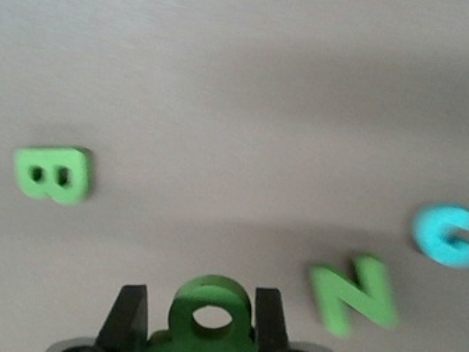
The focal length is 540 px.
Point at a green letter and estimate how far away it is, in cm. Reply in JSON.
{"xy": [335, 291], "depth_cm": 23.6}
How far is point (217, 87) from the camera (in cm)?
23.4
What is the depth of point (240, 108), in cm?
23.4
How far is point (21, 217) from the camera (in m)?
0.252
